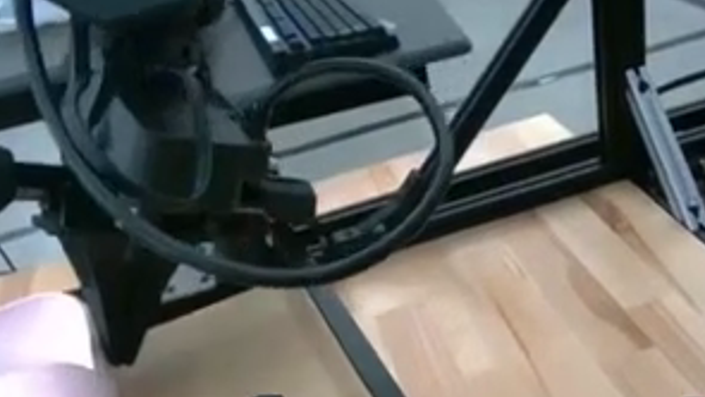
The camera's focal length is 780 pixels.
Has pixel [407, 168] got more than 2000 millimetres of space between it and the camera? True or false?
false
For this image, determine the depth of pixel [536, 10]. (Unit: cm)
66.0 centimetres
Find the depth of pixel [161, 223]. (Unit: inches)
13.6 inches
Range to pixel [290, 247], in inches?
15.7 inches
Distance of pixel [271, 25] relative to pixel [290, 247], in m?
0.733 metres
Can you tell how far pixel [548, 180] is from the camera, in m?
0.739 metres
